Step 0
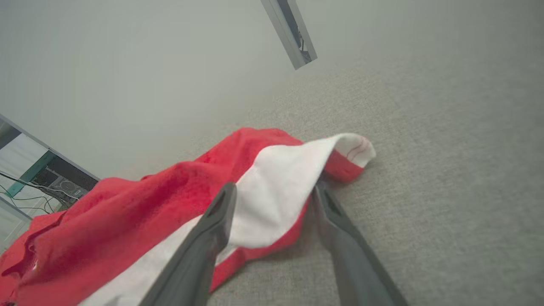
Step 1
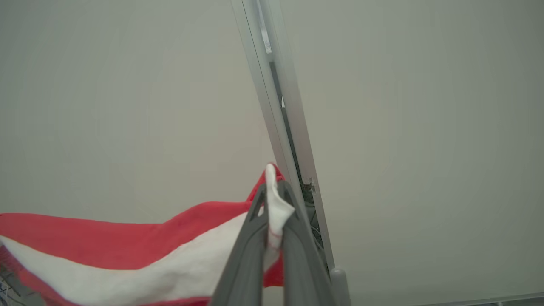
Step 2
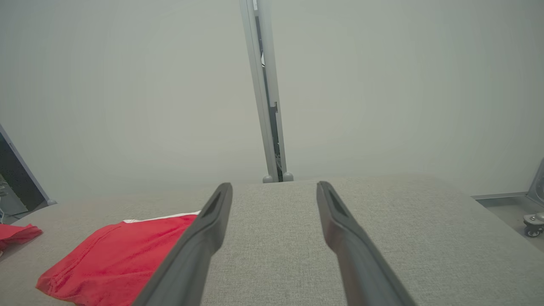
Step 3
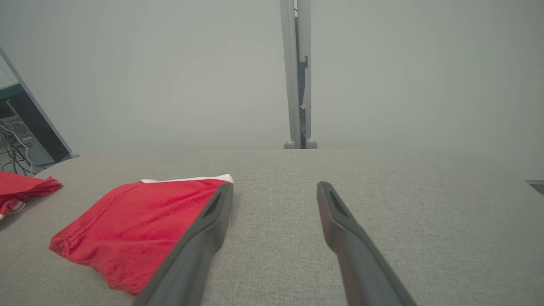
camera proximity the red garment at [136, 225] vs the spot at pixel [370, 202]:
red garment at [136, 225]
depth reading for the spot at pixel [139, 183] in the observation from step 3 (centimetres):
30.4
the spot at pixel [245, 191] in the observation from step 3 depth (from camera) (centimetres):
33.4
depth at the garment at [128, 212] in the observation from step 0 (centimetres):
13.3
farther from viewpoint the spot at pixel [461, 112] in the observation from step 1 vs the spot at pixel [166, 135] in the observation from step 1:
spot at pixel [166, 135] in the observation from step 1
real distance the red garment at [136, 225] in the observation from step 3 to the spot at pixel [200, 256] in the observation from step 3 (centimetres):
20.9
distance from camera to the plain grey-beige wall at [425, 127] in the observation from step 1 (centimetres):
30.5
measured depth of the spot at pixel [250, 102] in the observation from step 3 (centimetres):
68.4
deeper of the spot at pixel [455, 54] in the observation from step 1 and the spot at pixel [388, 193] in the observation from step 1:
spot at pixel [388, 193] in the observation from step 1
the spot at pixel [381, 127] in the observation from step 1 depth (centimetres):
31.6
